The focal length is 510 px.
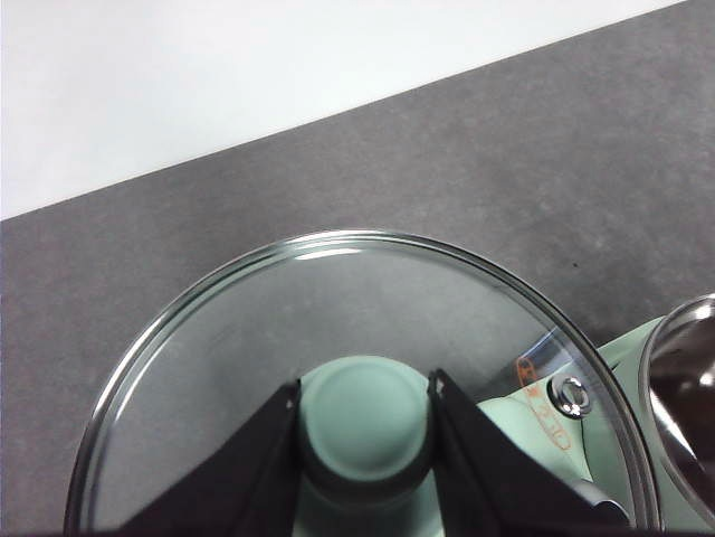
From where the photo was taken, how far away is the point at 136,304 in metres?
0.447

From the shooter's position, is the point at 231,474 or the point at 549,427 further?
the point at 549,427

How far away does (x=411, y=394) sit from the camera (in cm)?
10.6

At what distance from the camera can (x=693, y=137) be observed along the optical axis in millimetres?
583

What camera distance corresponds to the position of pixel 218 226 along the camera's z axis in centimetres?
49.6

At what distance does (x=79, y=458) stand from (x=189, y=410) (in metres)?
0.030

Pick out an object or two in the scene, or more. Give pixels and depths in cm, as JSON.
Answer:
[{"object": "disc", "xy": [336, 337], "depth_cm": 16.7}, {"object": "rounded matte mint-green knob", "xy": [365, 420], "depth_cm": 10.2}]

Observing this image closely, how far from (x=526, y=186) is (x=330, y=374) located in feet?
1.561

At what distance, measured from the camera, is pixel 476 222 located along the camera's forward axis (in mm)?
509

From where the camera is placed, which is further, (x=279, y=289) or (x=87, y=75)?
(x=87, y=75)

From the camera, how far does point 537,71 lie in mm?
640

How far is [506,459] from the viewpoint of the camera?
0.267 feet

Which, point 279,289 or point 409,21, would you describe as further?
point 409,21

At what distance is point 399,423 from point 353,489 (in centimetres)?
1.5

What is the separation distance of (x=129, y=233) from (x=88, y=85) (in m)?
0.134

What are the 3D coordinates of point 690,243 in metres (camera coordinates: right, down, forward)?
(0.319, -0.025, 0.501)

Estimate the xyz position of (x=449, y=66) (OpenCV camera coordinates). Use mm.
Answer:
(102, -246, 619)

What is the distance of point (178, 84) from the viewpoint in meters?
0.466
